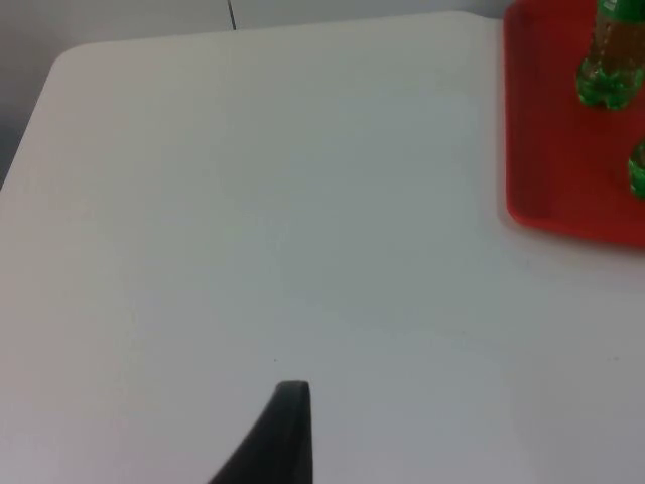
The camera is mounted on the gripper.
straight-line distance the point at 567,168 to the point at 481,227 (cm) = 10.5
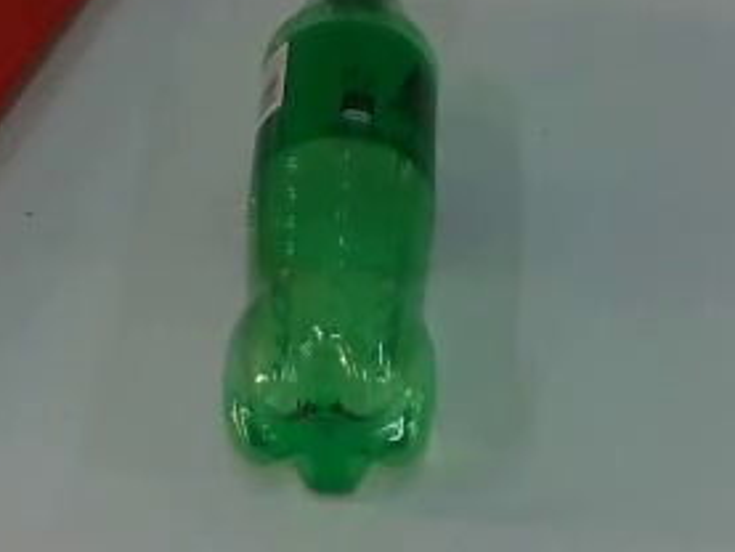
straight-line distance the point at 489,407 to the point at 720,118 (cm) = 16.5
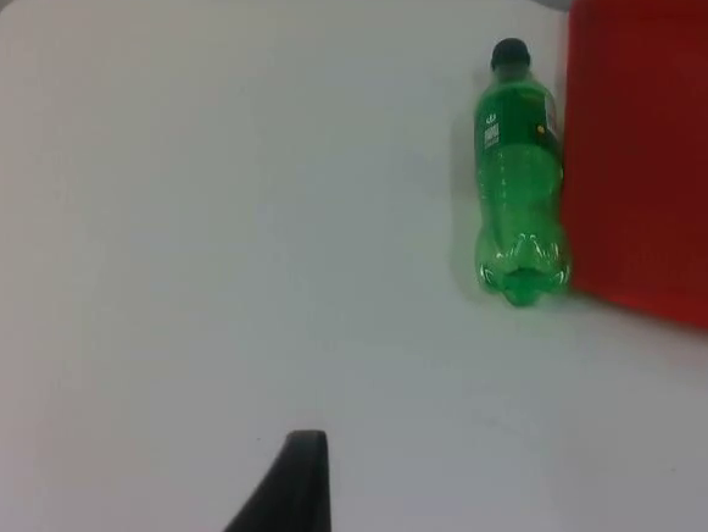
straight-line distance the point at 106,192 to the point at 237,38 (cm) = 20.4
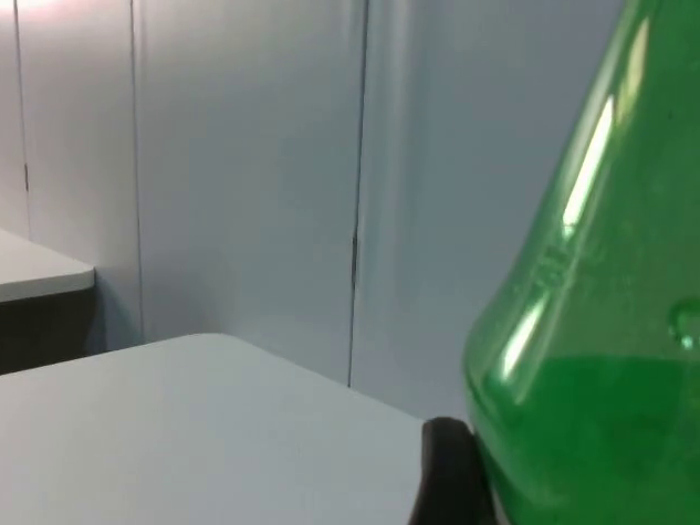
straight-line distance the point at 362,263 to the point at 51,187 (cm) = 67.0
